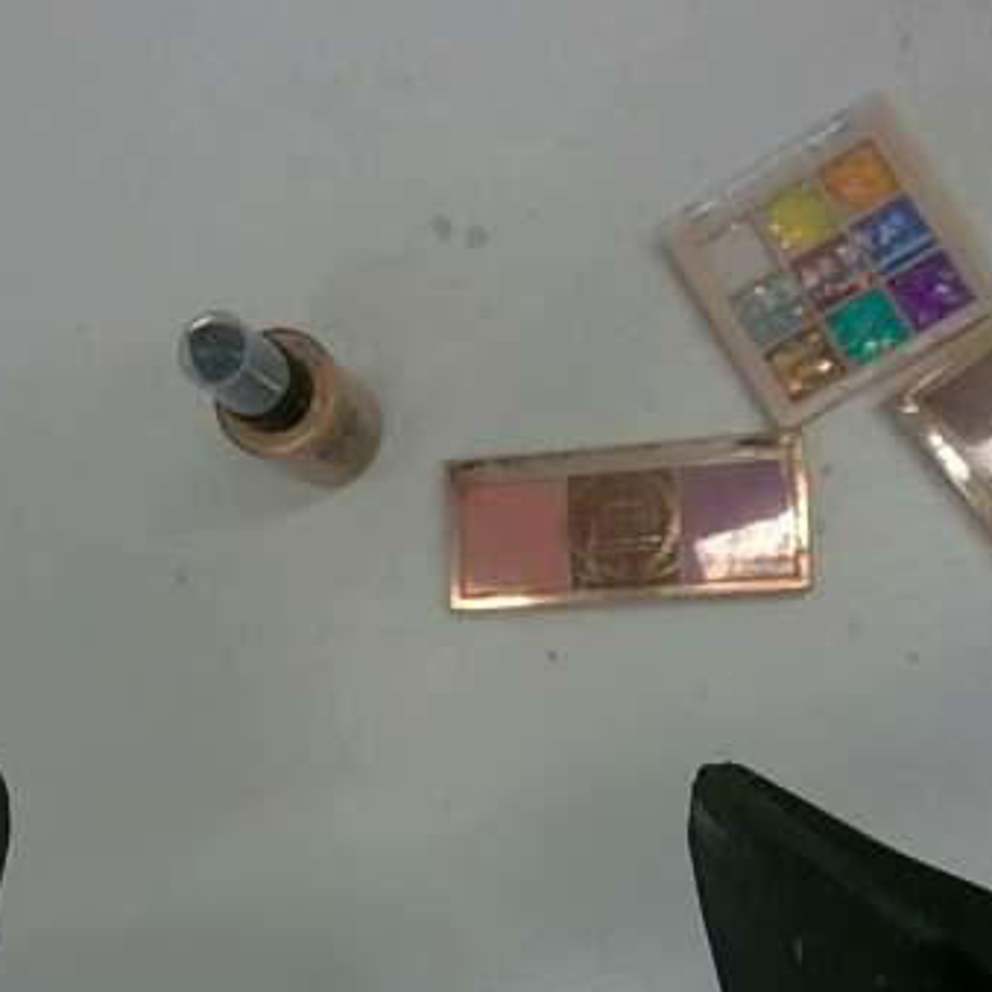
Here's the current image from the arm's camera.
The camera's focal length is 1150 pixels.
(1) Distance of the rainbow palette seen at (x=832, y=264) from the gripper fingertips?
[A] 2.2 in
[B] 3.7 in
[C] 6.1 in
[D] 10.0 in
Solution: D
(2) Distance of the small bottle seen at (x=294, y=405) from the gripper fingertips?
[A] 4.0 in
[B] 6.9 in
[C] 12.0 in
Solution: B
